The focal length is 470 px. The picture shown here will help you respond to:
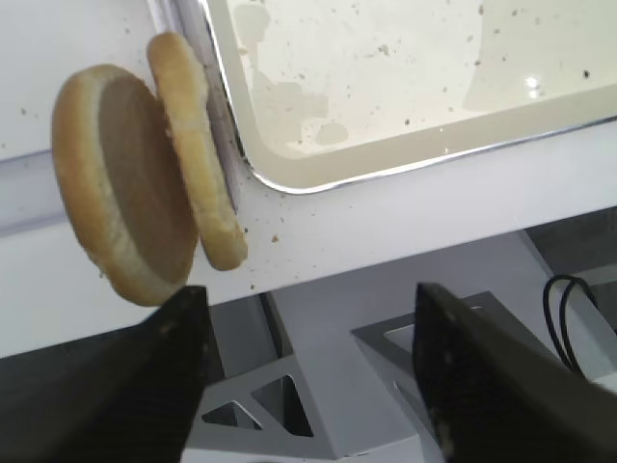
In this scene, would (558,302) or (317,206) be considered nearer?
(317,206)

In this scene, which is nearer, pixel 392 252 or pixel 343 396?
pixel 392 252

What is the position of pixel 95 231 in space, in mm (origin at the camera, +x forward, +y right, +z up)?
(138, -62, -6)

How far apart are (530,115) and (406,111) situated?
62 mm

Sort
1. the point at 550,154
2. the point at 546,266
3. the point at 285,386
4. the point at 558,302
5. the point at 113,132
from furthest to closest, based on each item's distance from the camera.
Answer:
the point at 546,266
the point at 285,386
the point at 558,302
the point at 550,154
the point at 113,132

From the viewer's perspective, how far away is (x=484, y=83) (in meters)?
0.23

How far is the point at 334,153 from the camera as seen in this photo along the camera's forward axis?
0.762ft

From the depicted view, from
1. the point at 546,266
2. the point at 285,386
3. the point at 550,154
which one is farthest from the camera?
the point at 546,266

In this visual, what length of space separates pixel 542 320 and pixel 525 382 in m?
0.45

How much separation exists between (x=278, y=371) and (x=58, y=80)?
0.32 metres

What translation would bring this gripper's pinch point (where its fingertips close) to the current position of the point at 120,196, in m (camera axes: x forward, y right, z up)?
(0.021, -0.058, 0.032)

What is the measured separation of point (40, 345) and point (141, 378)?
21.0 cm

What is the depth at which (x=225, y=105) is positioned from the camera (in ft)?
0.69

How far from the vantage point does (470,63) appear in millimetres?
229

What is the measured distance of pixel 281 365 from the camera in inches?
17.92

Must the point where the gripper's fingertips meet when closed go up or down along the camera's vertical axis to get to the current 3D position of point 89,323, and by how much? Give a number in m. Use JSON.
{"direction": "down", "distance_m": 0.032}

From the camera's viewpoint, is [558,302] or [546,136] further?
[558,302]

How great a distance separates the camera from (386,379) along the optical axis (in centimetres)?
44.4

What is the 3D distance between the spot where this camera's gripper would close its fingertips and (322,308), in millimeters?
423

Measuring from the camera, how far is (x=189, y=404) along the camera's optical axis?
0.10 m

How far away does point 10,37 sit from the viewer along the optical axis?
0.645 feet

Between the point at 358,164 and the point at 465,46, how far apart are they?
0.249 ft

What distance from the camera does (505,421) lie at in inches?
2.81

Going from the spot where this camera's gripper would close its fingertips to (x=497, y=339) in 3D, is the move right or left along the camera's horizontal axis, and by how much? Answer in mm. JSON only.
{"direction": "right", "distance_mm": 34}

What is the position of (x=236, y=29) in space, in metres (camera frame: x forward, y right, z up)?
(0.207, -0.032, 0.078)

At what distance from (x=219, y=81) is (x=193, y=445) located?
0.704ft

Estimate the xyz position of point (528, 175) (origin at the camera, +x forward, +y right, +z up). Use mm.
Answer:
(259, 119, 19)
